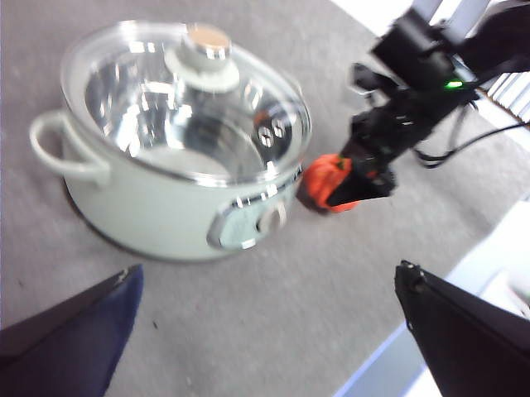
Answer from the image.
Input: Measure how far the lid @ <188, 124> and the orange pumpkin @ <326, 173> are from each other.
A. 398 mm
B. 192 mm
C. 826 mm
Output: B
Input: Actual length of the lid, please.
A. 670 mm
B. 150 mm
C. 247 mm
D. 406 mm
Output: C
